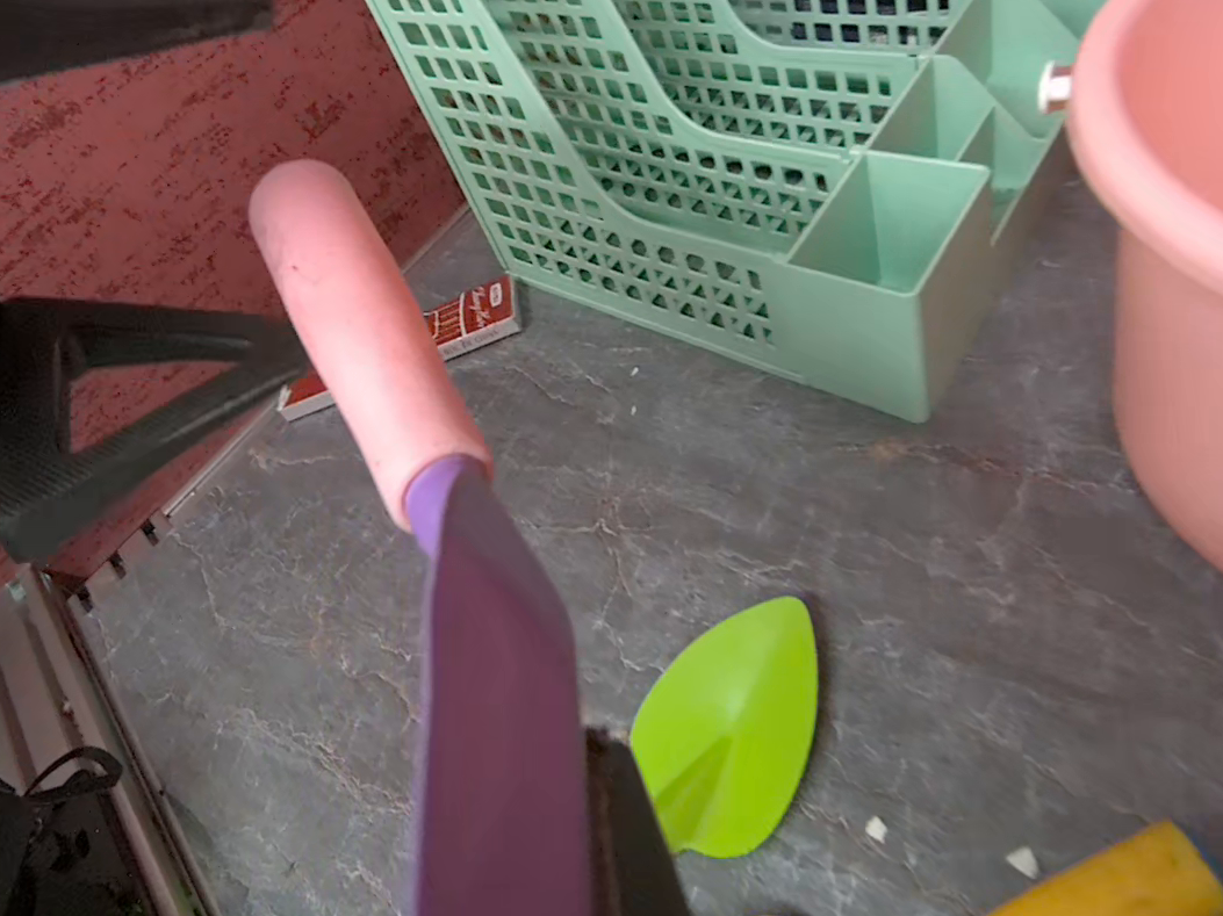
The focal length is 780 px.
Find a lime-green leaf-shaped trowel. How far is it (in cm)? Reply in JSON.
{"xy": [728, 715], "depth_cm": 33.9}
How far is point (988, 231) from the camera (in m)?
0.38
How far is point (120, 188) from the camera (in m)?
0.57
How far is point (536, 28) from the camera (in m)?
0.51
